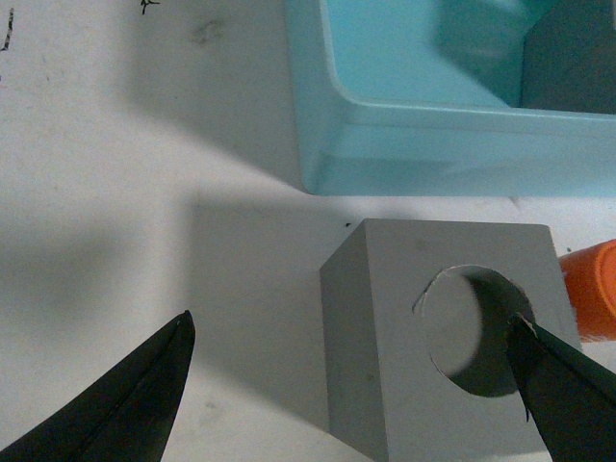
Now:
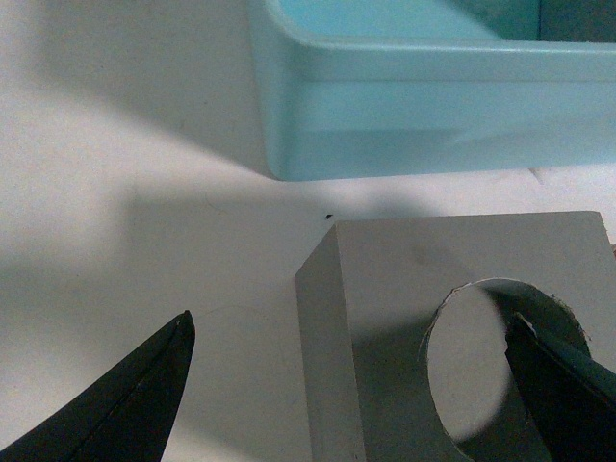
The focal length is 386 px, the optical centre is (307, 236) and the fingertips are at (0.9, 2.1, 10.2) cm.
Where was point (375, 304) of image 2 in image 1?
[390, 275]
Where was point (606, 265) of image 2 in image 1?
[549, 261]
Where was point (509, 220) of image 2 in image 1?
[484, 227]
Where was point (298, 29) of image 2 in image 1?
[350, 92]
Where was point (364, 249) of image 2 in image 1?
[383, 238]
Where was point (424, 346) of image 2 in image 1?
[421, 308]
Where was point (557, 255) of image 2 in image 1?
[516, 252]
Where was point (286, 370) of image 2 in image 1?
[310, 339]
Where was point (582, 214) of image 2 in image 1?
[537, 226]
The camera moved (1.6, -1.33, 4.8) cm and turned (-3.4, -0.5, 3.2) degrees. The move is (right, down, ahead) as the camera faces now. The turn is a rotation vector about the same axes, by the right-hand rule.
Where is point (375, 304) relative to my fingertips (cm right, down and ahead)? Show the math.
Same point in image 1: (390, 275)
Lens distortion: small
Without the rotation = (390, 275) rotated by (3.4, 0.5, -3.2) degrees = (395, 247)
Disparity in y = 247 - 304 = -57 px
Pixels from centre = 247 - 236 = 11 px
Depth = (focal length * move down - pixels from centre * move ahead) / disparity = (386 * (-1.33) - 11 * 4.8) / (-57) = (-513.38 - 52.8) / (-57) = -566.18 / (-57) = 9.9 cm
Right of the camera = (x - centre x) * depth / focal length = (375 - 307) * 9.9 / 386 = 1.7 cm
Down from the camera = (y - centre y) * depth / focal length = (304 - 236) * 9.9 / 386 = 1.7 cm
Offset = (right, down, depth) - fingertips = (1.7, 1.7, 9.9) - (0.9, 2.1, 10.2) = (0.8, -0.4, -0.3) cm
Between the fingers? yes
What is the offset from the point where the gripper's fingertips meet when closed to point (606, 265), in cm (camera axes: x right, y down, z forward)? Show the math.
Same point in image 1: (549, 261)
Lens distortion: small
Without the rotation = (549, 261) rotated by (3.4, 0.5, -3.2) degrees = (554, 224)
Disparity in x = 554 - 606 = -52 px
Pixels from centre = 554 - 307 = 247 px
Depth = (focal length * move right - pixels from centre * move ahead) / disparity = (386 * 1.6 - 247 * 4.8) / (-52) = (617.6 - 1185.6) / (-52) = -568 / (-52) = 10.9 cm
Right of the camera = (x - centre x) * depth / focal length = (606 - 307) * 10.9 / 386 = 8.4 cm
Down from the camera = (y - centre y) * depth / focal length = (265 - 236) * 10.9 / 386 = 0.8 cm
Offset = (right, down, depth) - fingertips = (8.4, 0.8, 10.9) - (0.9, 2.1, 10.2) = (7.5, -1.3, 0.7) cm
Between the fingers? no
